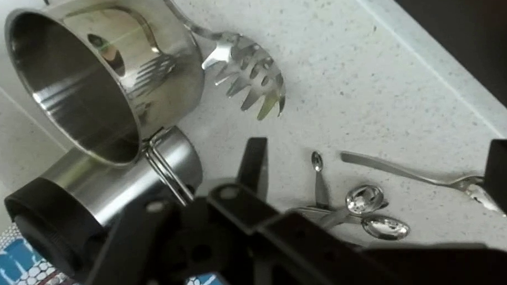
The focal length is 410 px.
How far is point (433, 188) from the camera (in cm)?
36.0
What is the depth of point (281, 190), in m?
0.47
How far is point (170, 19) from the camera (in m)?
0.39
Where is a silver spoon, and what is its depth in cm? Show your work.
Position in the image: (386, 228)
Edges: (361, 222), (408, 233)
Span in the image = √((408 − 361)² + (233 − 222)²) = 48 px
True span ≈ 4.7 cm
Depth = focal length × true span / span in the image = 410 × 4.7 / 48 = 40.1 cm
